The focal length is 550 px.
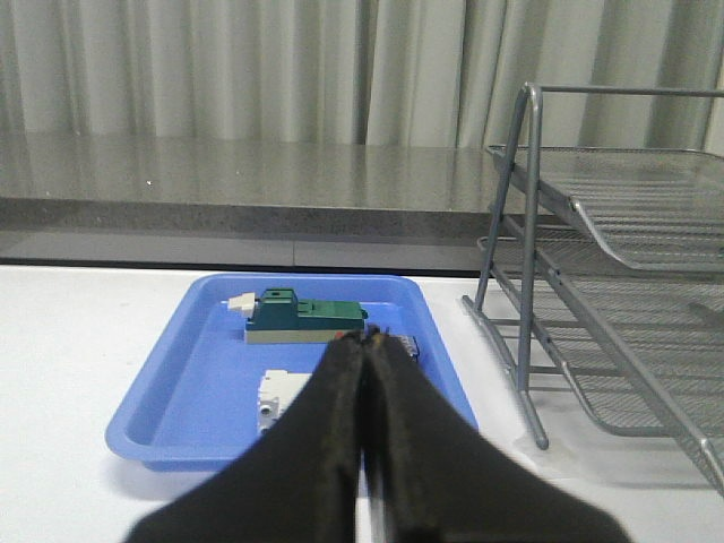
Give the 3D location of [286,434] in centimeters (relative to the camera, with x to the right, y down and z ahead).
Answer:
(-1.1, 2.7, 7.8)

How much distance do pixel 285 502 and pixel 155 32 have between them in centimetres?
129.4

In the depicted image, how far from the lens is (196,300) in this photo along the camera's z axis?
601 millimetres

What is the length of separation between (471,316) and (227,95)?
810 mm

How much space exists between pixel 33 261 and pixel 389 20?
0.830 m

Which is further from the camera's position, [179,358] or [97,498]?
[179,358]

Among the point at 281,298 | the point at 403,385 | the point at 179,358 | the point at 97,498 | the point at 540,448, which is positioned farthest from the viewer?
the point at 281,298

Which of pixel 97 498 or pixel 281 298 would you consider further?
pixel 281 298

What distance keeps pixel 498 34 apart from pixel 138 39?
30.65 inches

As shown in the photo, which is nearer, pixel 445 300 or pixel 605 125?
pixel 445 300

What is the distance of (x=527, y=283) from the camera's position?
47.0cm

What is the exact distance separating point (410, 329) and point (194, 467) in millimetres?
281

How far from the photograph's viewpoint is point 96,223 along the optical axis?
73.1 centimetres

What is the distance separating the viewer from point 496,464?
0.229 ft

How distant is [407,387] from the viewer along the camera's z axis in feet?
0.303

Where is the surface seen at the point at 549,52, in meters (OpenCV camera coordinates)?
(0.419, -0.437, 1.259)

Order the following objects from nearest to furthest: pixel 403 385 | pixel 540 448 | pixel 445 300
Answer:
pixel 403 385 < pixel 540 448 < pixel 445 300

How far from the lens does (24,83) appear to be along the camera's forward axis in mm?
1214

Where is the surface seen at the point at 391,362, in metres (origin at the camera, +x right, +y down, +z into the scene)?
(0.005, 0.021, 0.102)

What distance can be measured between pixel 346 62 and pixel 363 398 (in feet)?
3.854

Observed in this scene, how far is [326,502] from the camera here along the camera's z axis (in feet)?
0.206

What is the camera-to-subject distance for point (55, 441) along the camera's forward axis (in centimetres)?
42.0

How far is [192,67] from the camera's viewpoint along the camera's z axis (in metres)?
1.243
